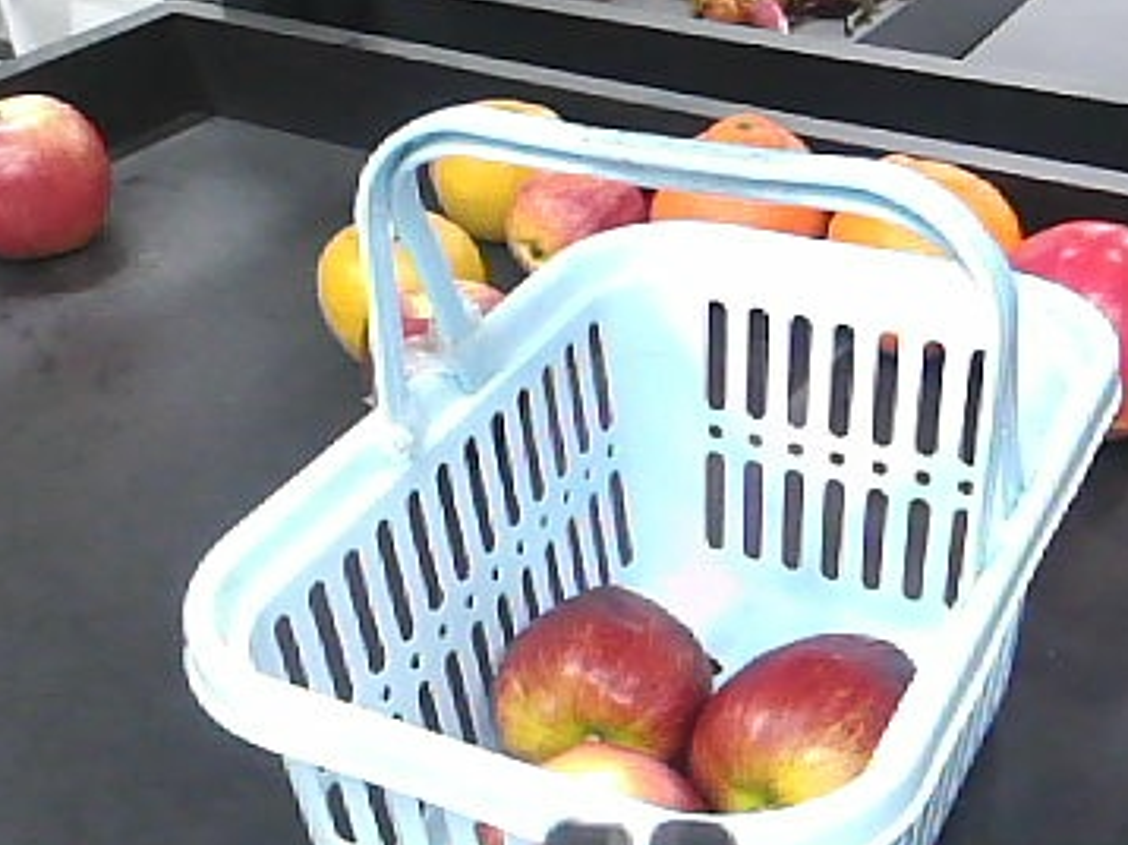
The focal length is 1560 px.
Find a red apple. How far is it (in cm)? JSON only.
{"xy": [801, 720], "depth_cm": 46.8}
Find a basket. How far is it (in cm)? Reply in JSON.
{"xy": [682, 420], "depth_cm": 59.4}
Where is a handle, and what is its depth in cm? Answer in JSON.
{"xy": [836, 184], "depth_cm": 35.7}
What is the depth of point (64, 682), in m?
0.61
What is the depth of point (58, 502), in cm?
71.6
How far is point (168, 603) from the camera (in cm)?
65.1
